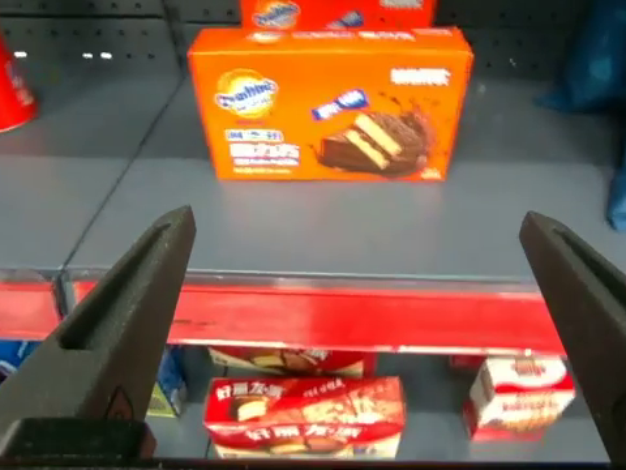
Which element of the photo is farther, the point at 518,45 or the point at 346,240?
the point at 518,45

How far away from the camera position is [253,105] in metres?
0.294

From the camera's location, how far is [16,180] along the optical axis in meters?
0.353

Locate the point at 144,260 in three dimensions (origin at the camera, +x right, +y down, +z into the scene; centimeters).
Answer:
(-3.9, 0.6, 9.9)

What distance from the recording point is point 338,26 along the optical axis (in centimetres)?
40.4

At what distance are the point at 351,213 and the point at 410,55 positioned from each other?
0.365 ft

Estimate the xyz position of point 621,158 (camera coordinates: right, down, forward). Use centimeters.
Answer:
(25.9, -6.4, 34.4)

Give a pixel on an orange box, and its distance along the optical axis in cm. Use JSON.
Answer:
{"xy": [331, 106], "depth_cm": 29.0}

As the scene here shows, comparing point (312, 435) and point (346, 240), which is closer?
point (346, 240)

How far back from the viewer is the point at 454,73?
26.7 centimetres

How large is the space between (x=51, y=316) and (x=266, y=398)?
0.303 meters

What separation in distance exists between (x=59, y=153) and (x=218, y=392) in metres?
0.325

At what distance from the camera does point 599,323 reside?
0.276 ft

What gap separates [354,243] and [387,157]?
0.076 m

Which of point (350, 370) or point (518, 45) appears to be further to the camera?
point (350, 370)

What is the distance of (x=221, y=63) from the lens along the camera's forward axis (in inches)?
10.82

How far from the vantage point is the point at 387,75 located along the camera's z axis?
10.69 inches

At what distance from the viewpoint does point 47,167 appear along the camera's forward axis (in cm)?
36.5
